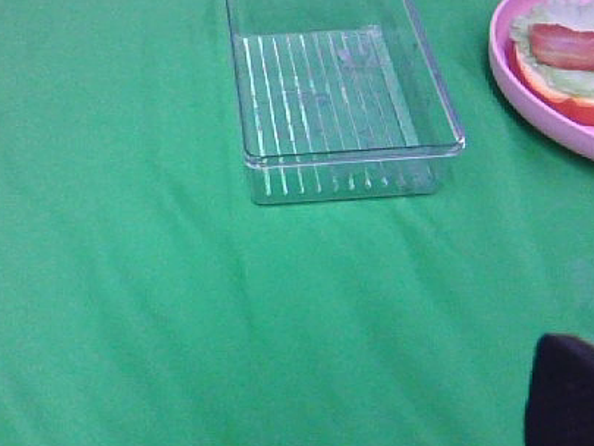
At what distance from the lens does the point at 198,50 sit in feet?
1.801

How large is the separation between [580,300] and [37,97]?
1.246 ft

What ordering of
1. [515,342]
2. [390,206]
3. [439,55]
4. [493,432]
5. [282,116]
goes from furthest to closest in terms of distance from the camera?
1. [439,55]
2. [282,116]
3. [390,206]
4. [515,342]
5. [493,432]

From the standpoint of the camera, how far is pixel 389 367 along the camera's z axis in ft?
1.306

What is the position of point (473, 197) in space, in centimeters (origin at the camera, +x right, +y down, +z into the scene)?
(11.2, -1.7, 47.6)

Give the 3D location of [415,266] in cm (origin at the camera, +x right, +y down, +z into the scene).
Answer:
(7.0, 2.6, 44.0)

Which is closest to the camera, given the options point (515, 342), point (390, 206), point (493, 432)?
point (493, 432)

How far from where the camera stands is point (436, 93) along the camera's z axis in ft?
1.572

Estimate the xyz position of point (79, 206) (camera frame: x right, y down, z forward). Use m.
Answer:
(-0.138, -0.011, 0.450)

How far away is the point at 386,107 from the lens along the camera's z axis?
52.2 centimetres

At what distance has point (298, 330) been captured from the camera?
407 mm

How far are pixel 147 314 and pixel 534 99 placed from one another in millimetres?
290

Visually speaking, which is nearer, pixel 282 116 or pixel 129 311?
pixel 129 311

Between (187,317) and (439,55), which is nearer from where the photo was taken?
(187,317)

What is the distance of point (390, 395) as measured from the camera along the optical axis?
38.8 cm

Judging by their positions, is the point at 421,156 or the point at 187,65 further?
the point at 187,65

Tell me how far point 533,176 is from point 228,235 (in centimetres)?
20.5

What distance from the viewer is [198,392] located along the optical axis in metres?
0.380

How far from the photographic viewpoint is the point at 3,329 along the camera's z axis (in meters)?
0.394

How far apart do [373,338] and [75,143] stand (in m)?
0.238

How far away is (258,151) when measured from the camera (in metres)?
0.468

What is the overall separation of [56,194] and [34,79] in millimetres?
114

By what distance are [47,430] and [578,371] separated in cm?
31.3
